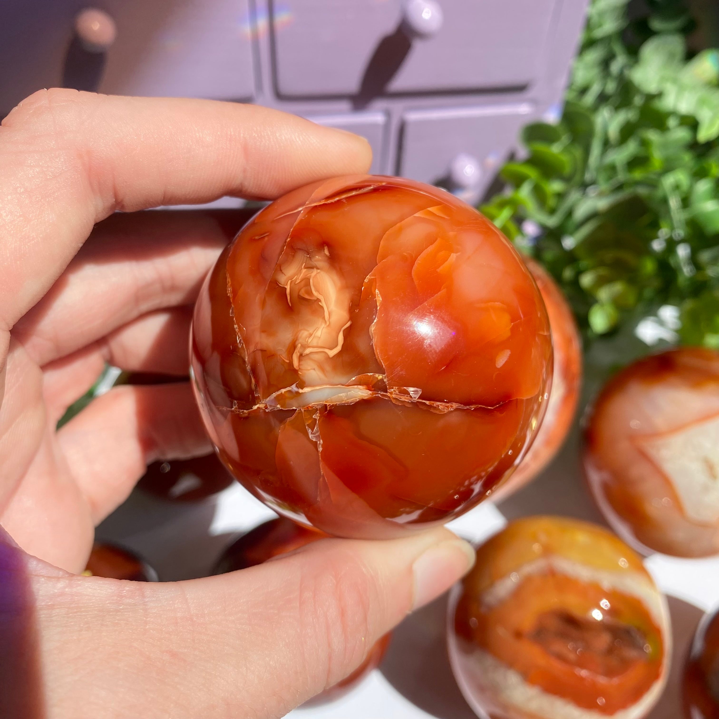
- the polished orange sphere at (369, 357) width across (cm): 6.3
